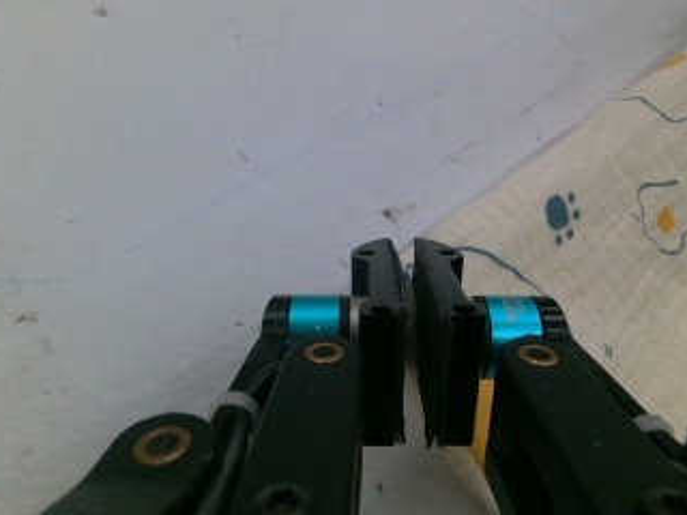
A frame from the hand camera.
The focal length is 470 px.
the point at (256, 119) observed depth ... 0.183 m
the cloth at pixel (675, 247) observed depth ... 0.174 m
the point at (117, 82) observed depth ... 0.182 m
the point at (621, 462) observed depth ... 0.050 m
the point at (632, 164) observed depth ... 0.180 m
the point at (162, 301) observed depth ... 0.138 m
